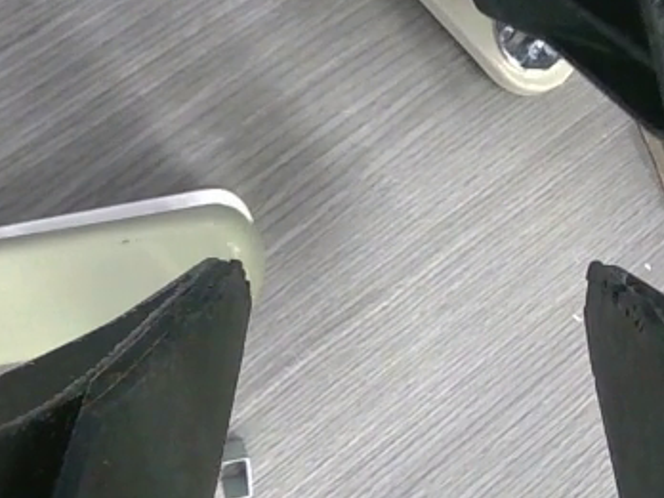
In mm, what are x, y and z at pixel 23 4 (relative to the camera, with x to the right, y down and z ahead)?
(-85, -68, 214)

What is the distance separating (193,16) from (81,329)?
0.10m

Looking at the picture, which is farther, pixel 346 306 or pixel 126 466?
pixel 346 306

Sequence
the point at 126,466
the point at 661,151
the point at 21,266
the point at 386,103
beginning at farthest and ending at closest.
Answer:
1. the point at 661,151
2. the point at 386,103
3. the point at 21,266
4. the point at 126,466

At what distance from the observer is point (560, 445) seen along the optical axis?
27.6 cm

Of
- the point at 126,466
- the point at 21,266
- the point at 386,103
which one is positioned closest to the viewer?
the point at 126,466

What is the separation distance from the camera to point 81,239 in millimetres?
181

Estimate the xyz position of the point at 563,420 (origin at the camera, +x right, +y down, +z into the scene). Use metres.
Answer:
(0.086, 0.064, 0.274)

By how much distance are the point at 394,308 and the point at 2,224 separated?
0.392 ft

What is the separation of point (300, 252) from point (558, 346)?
0.334 ft

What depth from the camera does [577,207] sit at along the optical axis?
261 mm

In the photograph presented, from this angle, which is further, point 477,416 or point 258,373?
point 477,416

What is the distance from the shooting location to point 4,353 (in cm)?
18.5

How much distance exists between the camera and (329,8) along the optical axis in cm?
23.1

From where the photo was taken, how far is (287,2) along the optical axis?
0.23m

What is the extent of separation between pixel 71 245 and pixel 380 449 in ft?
0.43

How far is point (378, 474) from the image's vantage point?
0.859 feet

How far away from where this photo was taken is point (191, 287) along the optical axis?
13.0 cm

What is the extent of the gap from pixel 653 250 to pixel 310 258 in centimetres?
13.1

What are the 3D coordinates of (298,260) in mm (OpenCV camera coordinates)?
(-10, 3, 243)

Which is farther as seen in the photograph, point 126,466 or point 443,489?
point 443,489

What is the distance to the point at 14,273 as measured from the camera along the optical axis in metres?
0.18

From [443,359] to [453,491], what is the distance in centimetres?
4.9
